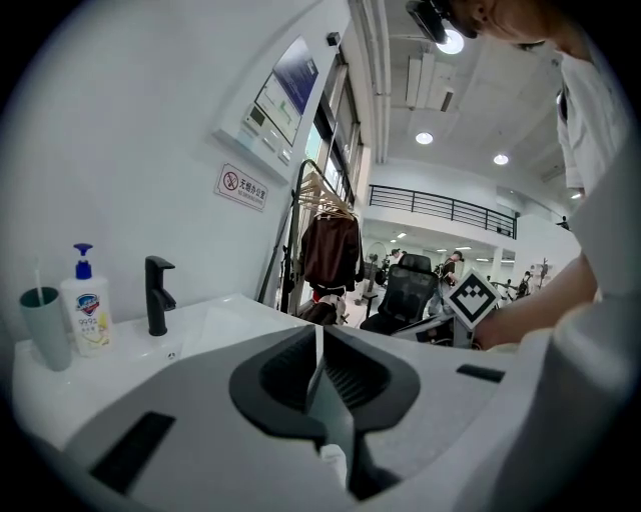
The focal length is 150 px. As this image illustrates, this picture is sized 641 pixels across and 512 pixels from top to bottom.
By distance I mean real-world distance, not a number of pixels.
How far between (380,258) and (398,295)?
2.434 meters

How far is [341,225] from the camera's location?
132.4 centimetres

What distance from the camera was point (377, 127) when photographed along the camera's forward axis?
329.1 cm

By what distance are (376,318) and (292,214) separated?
1.368 m

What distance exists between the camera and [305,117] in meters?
0.678

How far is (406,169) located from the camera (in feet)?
14.637

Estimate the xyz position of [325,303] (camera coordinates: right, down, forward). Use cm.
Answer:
(7.9, 52.3, 148.9)

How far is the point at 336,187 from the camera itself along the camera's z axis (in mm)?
2482

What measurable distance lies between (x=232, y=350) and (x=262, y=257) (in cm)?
68.4

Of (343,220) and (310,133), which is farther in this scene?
(310,133)

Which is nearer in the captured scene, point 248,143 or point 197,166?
point 197,166

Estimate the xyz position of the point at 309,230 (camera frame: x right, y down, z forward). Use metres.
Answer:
(-0.072, -0.218, 1.474)

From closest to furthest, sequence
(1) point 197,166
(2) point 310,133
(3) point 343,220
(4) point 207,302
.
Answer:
(1) point 197,166 < (4) point 207,302 < (3) point 343,220 < (2) point 310,133

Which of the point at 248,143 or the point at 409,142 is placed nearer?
the point at 248,143

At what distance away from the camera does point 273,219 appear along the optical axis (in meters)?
0.734

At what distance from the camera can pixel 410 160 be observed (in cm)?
440.7

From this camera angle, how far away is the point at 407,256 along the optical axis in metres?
1.518

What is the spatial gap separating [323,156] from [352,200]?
236.9cm

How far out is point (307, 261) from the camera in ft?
4.814

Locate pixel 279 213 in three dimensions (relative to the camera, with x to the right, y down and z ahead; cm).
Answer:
(-19.4, -20.4, 76.0)

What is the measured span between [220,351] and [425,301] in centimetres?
171.8

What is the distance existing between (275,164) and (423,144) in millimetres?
5664

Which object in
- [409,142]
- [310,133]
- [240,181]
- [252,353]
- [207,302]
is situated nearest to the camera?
[252,353]
